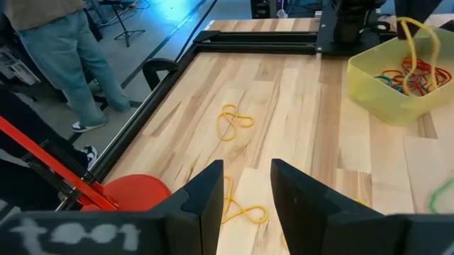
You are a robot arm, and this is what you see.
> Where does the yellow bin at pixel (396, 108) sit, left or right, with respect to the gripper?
right
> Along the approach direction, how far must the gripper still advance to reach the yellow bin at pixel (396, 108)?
around 23.0 cm
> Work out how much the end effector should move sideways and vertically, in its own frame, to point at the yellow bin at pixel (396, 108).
right: 23.6 cm, down: 2.9 cm
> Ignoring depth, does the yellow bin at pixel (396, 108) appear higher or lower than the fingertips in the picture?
higher
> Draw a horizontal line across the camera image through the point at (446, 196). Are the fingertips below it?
no
